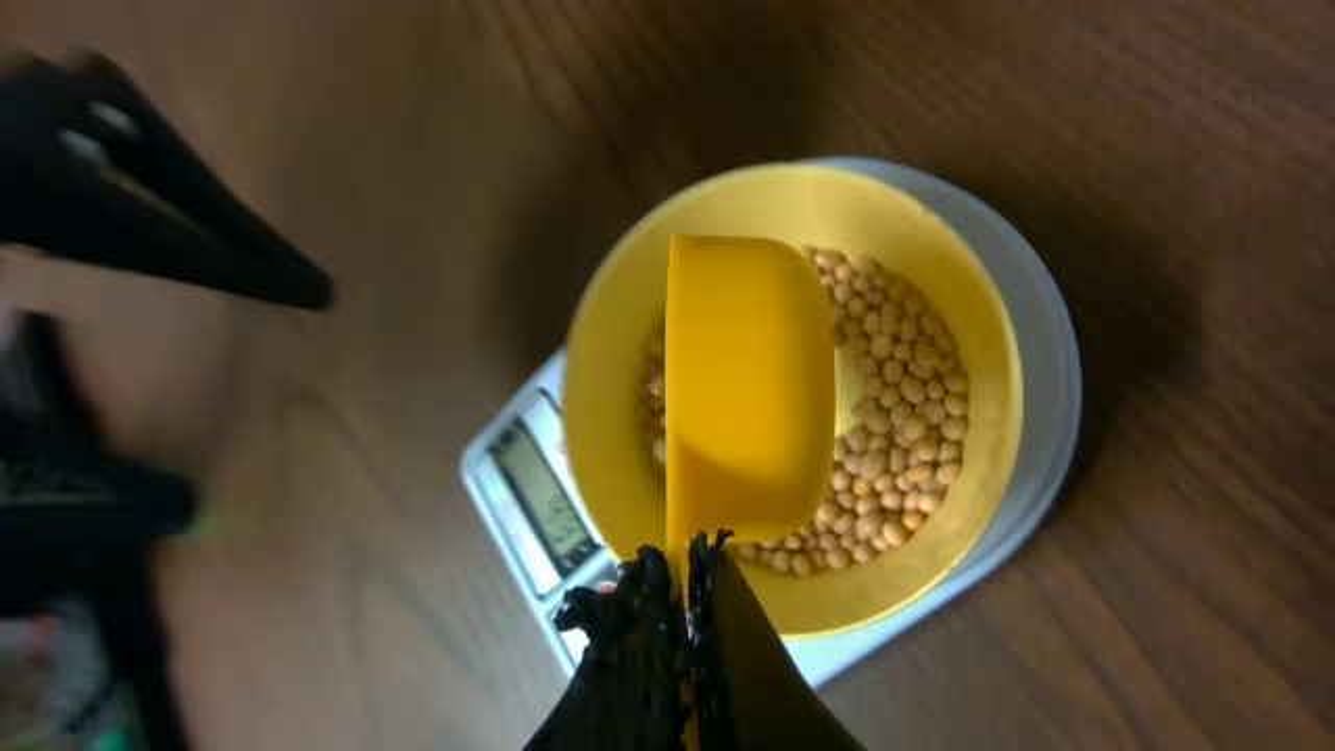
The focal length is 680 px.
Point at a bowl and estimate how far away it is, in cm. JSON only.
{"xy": [804, 205], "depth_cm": 18.2}
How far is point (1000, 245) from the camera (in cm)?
19.3
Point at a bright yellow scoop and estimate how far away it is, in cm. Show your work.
Pixel: (747, 305)
Edge pixels: (750, 238), (750, 539)
Apparent size = 539 - 238 = 301 px
Real size ~ 5.7 cm
Depth = focal length * real size / apparent size = 680 * 5.7 / 301 = 12.9 cm
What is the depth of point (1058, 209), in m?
0.22
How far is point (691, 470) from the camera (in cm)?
11.7
